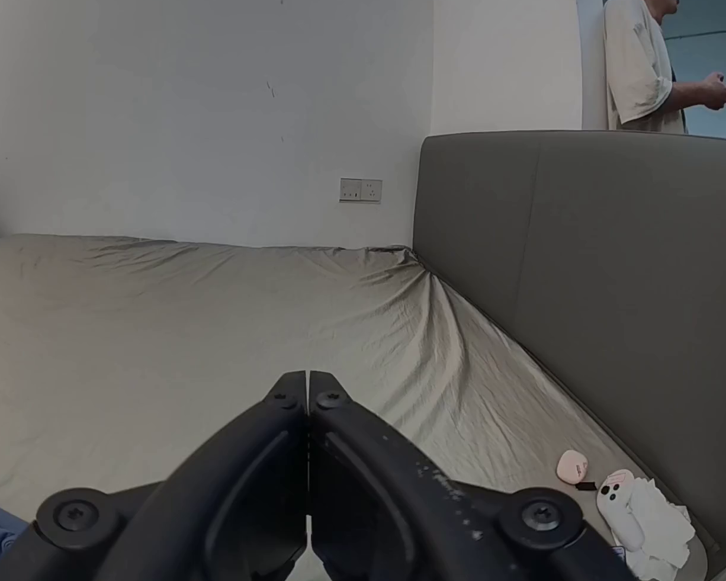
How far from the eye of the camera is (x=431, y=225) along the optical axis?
122.1 cm

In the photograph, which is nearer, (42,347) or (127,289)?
(42,347)

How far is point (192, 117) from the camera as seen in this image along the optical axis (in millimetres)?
1076

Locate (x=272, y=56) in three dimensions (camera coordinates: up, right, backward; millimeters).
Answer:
(905, -336, -1052)

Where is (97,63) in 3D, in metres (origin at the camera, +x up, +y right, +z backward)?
(0.916, -1.101, -0.862)

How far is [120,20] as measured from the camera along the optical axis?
2.662 ft

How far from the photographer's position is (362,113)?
48.15 inches

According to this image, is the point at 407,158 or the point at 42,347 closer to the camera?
the point at 42,347

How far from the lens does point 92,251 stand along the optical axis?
1.005 meters

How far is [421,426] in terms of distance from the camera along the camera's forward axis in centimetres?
53.1

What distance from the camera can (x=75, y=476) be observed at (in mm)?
296

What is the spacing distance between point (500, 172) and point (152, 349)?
0.915 m

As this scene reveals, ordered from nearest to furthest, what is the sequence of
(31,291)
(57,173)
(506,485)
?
(506,485) < (31,291) < (57,173)

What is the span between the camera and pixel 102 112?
0.961 metres

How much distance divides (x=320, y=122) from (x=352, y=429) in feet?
4.358

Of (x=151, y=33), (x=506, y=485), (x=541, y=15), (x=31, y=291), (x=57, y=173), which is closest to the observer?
(x=506, y=485)

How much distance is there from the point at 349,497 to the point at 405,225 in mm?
1427

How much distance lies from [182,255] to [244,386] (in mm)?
775

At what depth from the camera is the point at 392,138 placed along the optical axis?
129.0 centimetres

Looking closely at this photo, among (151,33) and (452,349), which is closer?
(452,349)

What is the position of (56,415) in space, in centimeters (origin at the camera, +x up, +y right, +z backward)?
(-23.4, -47.3, -36.8)

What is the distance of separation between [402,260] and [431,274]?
0.164m

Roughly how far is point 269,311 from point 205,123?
2.746ft
